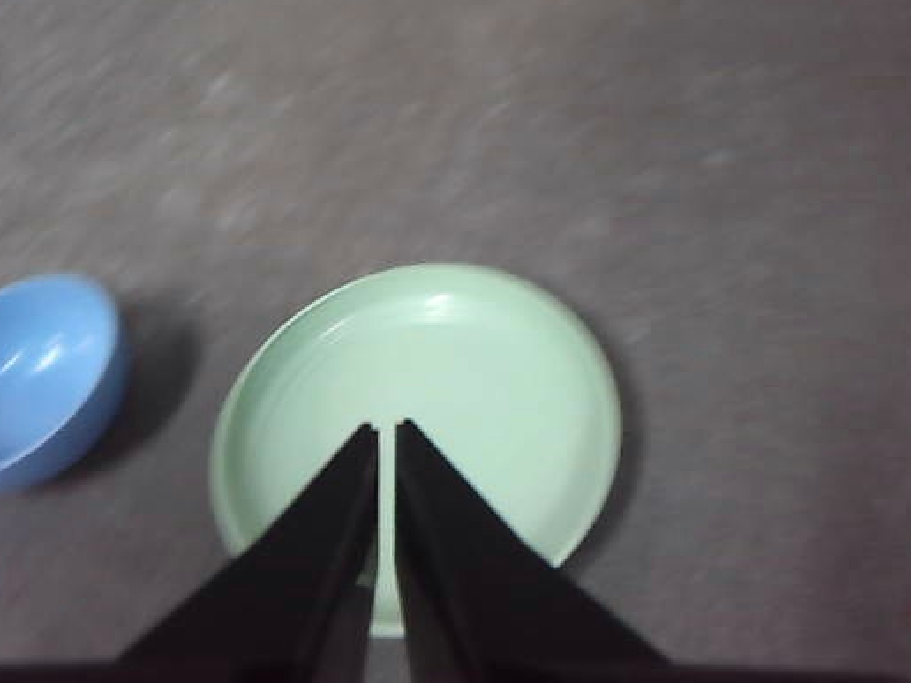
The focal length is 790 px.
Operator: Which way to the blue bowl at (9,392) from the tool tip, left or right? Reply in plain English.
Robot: Aligning the TCP with the blue bowl at (9,392) requires a shift to the left.
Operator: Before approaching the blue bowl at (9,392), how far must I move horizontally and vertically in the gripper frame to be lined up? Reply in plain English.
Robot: In the tool frame, pointing the fingers straight at the blue bowl at (9,392) calls for a shift of 23.0cm to the left and 18.4cm down.
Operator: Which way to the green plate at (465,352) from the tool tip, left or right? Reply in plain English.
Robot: Aligning the TCP with the green plate at (465,352) requires a shift to the right.
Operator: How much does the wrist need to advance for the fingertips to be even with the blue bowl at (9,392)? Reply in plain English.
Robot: Along the gripper's pointing direction, the blue bowl at (9,392) lies ahead of the fingertips by 32.5cm.
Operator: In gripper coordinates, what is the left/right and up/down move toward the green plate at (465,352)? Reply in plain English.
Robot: Aligning the claw with the green plate at (465,352) in gripper coordinates takes 4.4cm to the right and 13.3cm down.
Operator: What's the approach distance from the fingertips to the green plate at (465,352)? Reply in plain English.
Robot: The green plate at (465,352) lies ahead of the gripper tips, along the gripper axis, by 28.1cm.
